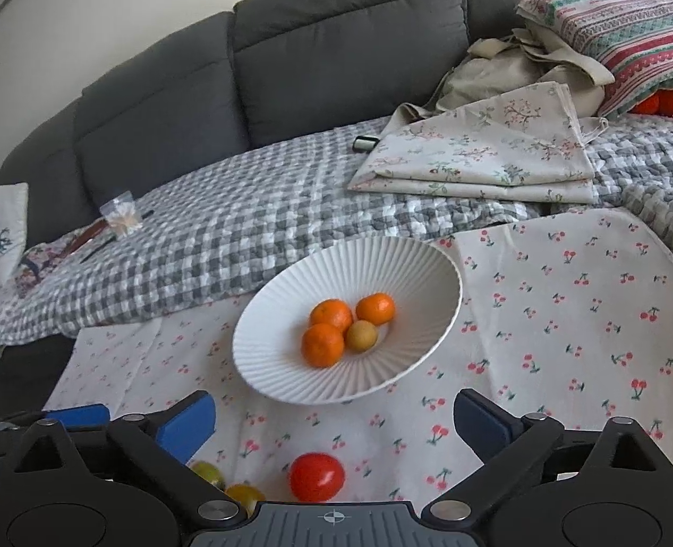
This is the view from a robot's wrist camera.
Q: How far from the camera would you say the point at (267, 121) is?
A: 90.6 cm.
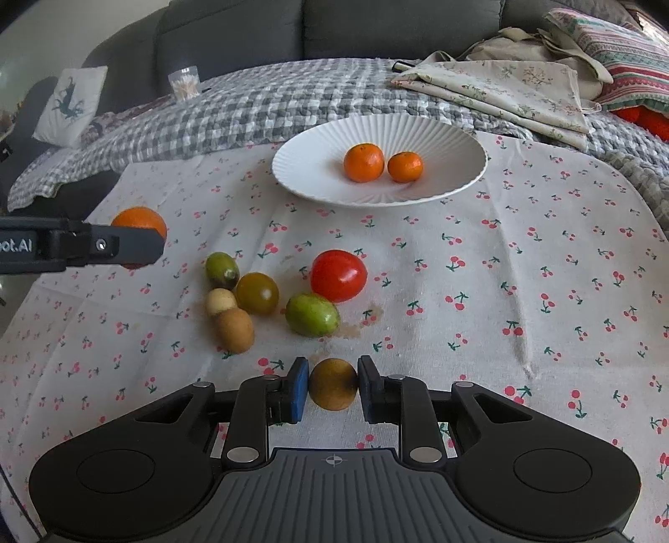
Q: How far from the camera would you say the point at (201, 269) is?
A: 25.5 cm.
